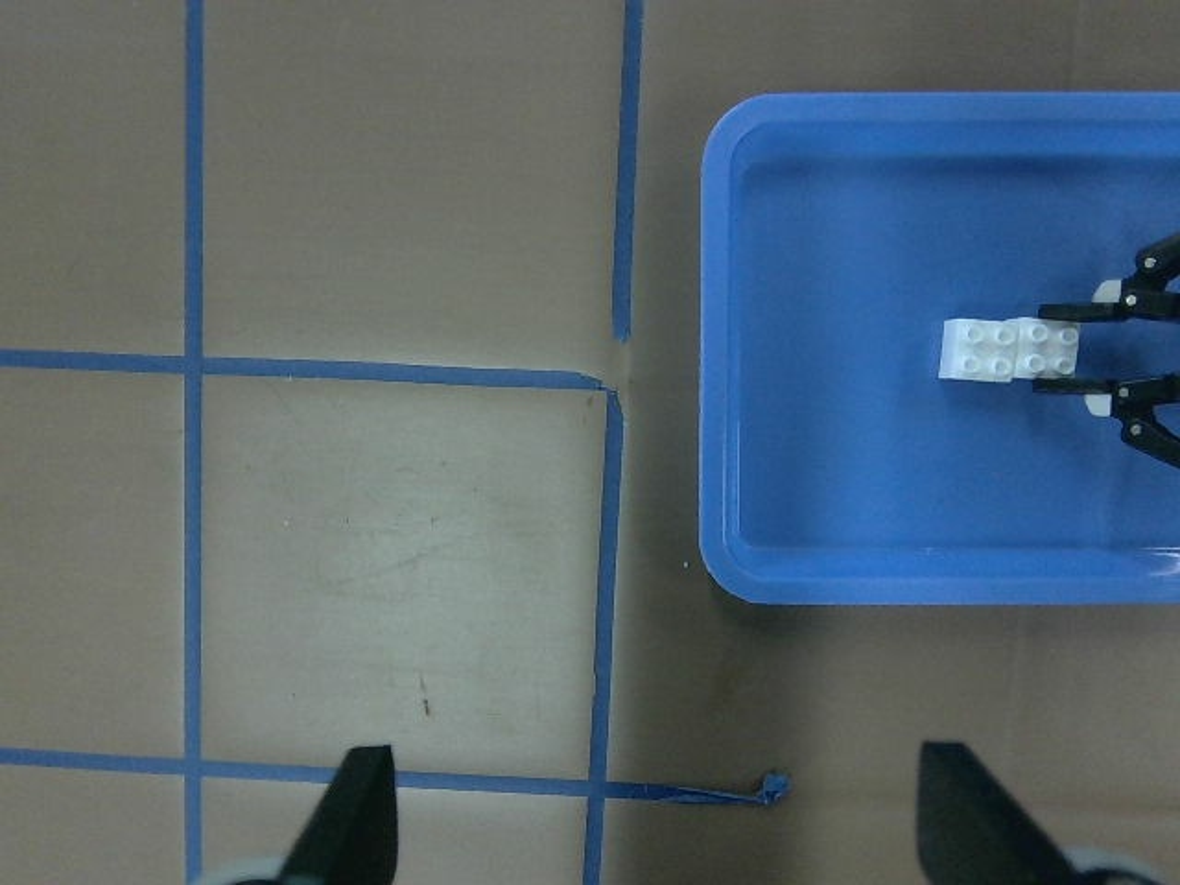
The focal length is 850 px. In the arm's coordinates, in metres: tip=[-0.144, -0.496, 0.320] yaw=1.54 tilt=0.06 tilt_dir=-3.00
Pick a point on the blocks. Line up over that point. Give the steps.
Blocks: at (1011, 351)
Spot straight below the gripper: (627, 516)
Offset right in the image: about 0.204 m
Offset up in the image: about 0.088 m
Image right, in the arm's axes = (cos(yaw), sin(yaw)) = (cos(1.54), sin(1.54)) = (0.031, 1.000)
Image up, in the arm's axes = (-sin(yaw), cos(yaw)) = (-1.000, 0.031)
Move = offset right * image right + offset up * image up = 0.204 * (0.031, 1.000) + 0.088 * (-1.000, 0.031) = (-0.082, 0.207) m
Goal = tip + move = (-0.144, -0.496) + (-0.082, 0.207) = (-0.226, -0.289) m
Length of the move = sqrt((-0.082)^2 + 0.207^2) = 0.223 m
Lined up to begin with (within 0.02 m)? 0.223 >= 0.02, so no
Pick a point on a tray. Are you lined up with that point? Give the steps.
Tray: at (849, 480)
Spot straight below the gripper: (627, 516)
Offset right in the image: about 0.124 m
Offset up in the image: about 0.019 m
Image right, in the arm's axes = (cos(yaw), sin(yaw)) = (cos(1.54), sin(1.54)) = (0.031, 1.000)
Image up, in the arm's axes = (-sin(yaw), cos(yaw)) = (-1.000, 0.031)
Move = offset right * image right + offset up * image up = 0.124 * (0.031, 1.000) + 0.019 * (-1.000, 0.031) = (-0.015, 0.125) m
Goal = tip + move = (-0.144, -0.496) + (-0.015, 0.125) = (-0.159, -0.371) m
Length of the move = sqrt((-0.015)^2 + 0.125^2) = 0.126 m
Lined up (within 0.02 m)? 0.126 >= 0.02, so no
